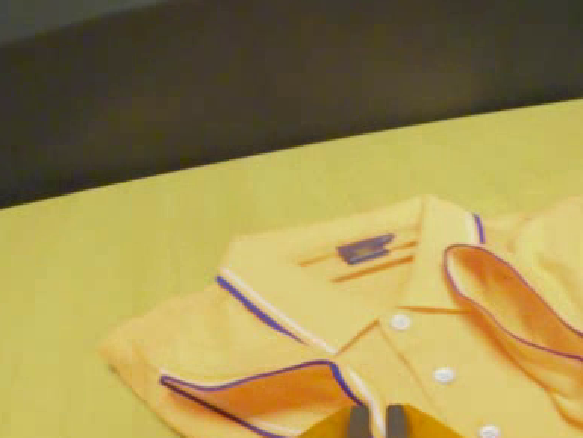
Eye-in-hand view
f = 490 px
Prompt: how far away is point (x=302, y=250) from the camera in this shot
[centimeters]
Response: 31.8 cm

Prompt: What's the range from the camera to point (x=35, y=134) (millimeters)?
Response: 465 mm

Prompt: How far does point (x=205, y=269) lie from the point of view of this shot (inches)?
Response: 13.3 in

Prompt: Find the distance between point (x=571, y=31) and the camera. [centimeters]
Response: 46.3 cm

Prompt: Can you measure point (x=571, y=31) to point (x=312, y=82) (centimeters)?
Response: 32.2 cm

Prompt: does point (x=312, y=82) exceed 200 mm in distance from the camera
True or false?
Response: true

